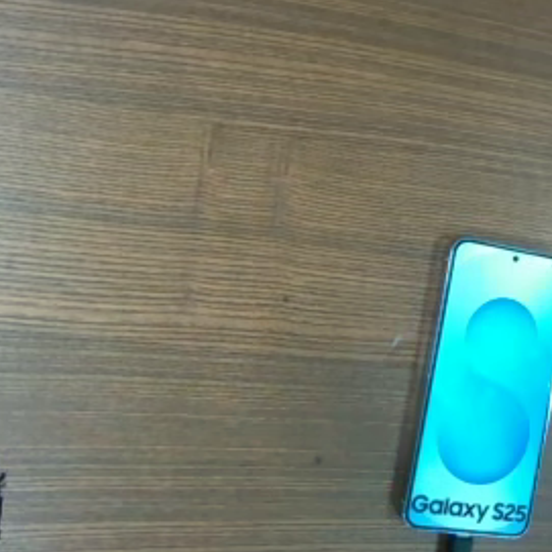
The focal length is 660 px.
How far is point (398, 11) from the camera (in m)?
0.326
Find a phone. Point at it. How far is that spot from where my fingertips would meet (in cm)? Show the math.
Where the fingertips would meet: at (312, 483), depth ≈ 9.5 cm
Phone: at (506, 302), depth ≈ 33.4 cm
Ahead = object depth - fingertip depth = 33.4 - 9.5 = 23.9 cm
Right of the fingertips ≈ 9.6 cm
Down from the fingertips ≈ -0.7 cm
Total distance = √(ahead² + right² + down²) = √(23.9² + 9.6² + (-0.7)²) = 25.8 cm
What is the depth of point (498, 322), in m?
0.333
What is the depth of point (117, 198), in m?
0.294
